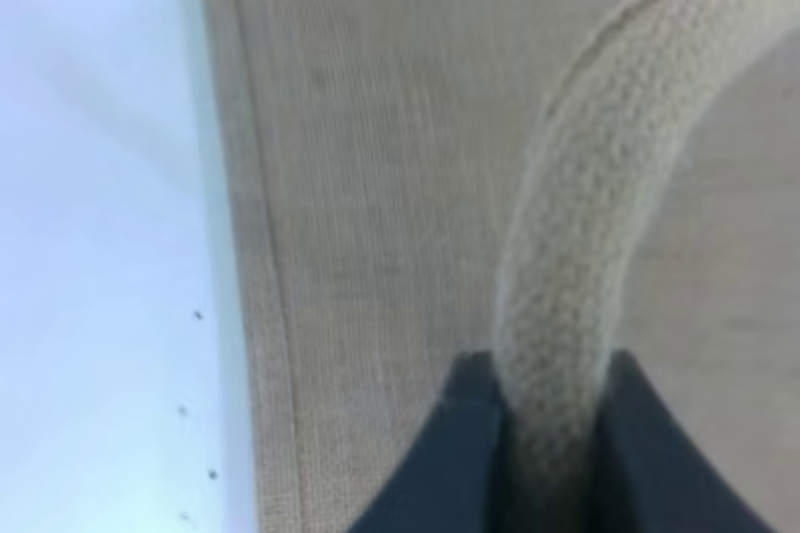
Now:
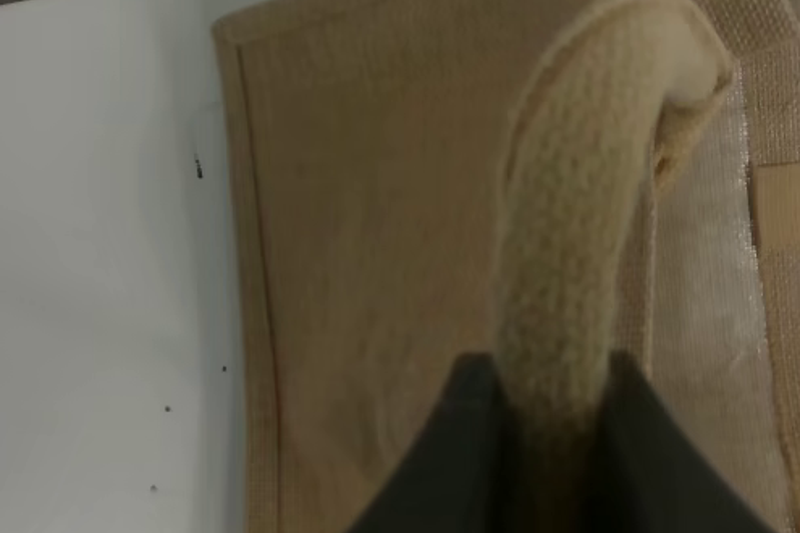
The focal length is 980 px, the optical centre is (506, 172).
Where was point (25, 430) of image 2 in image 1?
[28, 330]
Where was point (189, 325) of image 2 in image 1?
[219, 217]
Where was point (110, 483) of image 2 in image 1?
[128, 400]
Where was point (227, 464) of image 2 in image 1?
[264, 389]
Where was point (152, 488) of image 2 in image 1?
[177, 409]
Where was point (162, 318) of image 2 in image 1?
[186, 207]
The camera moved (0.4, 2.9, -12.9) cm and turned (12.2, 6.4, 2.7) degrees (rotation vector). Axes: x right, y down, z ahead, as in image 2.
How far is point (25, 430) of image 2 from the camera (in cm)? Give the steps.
Same point in image 1: (28, 330)
Lens distortion: small
Corrected for the turn = (28, 330) rotated by (-12.2, -6.4, -2.7) degrees = (-139, 603)
Parallax in y = 603 - 430 = 173 px
Pixels from centre = 603 - 172 = 431 px
Depth = (focal length * move down - pixels from centre * move ahead) / parallax = (980 * 2.9 - 431 * (-12.9)) / 173 = (2842 - (-5559.9)) / 173 = 8401.9 / 173 = 48.6 cm
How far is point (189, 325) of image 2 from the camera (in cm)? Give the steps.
Same point in image 1: (219, 217)
Lens distortion: small
Corrected for the turn = (219, 217) rotated by (-12.2, -6.4, -2.7) degrees = (90, 456)
Parallax in y = 456 - 325 = 131 px
Pixels from centre = 456 - 172 = 284 px
Depth = (focal length * move down - pixels from centre * move ahead) / parallax = (980 * 2.9 - 284 * (-12.9)) / 131 = (2842 - (-3663.6)) / 131 = 6505.6 / 131 = 49.7 cm
